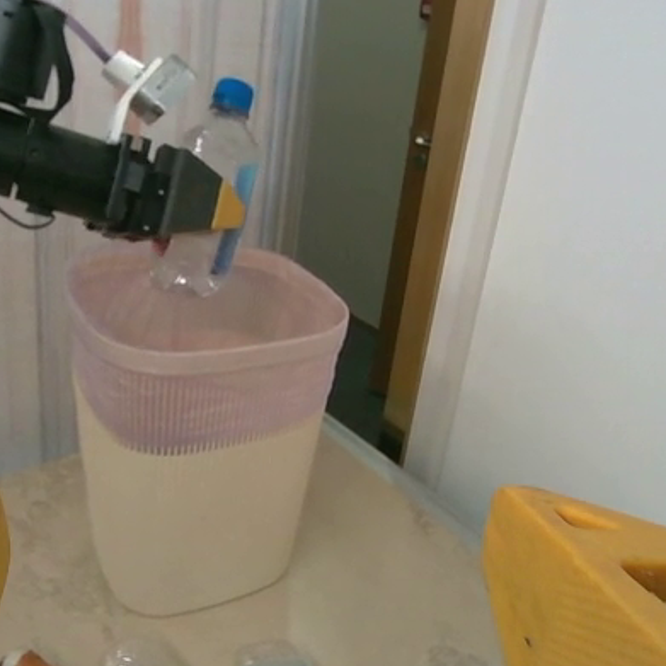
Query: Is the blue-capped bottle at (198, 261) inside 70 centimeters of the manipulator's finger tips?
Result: Yes
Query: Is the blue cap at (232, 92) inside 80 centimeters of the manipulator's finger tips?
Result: Yes
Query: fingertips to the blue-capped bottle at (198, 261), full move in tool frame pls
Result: Left by 3.7 centimeters, then down by 14.4 centimeters, then forward by 38.3 centimeters
